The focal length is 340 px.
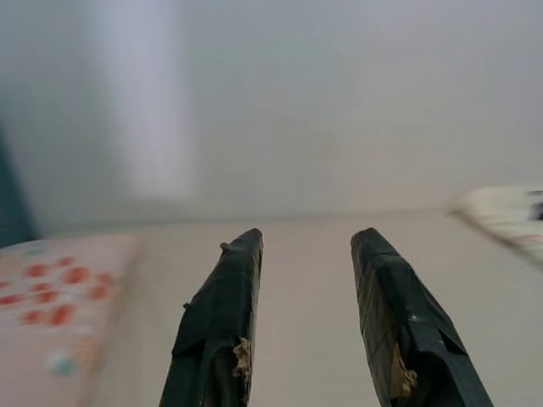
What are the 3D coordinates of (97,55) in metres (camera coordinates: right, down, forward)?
(-0.438, -0.359, 0.862)

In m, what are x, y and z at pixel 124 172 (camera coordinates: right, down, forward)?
(-0.410, -0.072, 0.959)

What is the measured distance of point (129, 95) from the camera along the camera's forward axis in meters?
0.896

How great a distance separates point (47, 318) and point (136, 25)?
27.30 inches

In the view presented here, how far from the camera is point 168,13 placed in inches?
33.13

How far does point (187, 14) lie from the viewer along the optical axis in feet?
2.771

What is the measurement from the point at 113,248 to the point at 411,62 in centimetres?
86.6

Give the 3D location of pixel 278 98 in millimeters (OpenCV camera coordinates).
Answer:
(19, -266, 920)

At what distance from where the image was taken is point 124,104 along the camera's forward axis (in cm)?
90.1

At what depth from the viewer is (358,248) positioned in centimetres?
9.6

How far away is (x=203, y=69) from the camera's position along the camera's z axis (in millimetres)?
887

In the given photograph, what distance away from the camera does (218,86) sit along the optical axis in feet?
2.958

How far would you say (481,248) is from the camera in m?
0.880

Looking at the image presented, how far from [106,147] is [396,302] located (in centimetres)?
99.7

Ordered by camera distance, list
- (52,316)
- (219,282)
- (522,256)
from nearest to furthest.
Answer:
1. (219,282)
2. (52,316)
3. (522,256)

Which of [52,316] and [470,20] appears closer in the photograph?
[52,316]

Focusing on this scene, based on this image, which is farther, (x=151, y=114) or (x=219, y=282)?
(x=151, y=114)

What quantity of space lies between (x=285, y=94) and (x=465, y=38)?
490 mm

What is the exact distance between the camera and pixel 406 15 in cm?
86.4

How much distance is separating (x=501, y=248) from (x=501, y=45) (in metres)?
0.534

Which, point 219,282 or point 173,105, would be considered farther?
point 173,105

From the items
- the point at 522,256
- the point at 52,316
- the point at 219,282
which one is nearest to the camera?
the point at 219,282

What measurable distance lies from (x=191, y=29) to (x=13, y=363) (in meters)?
0.768
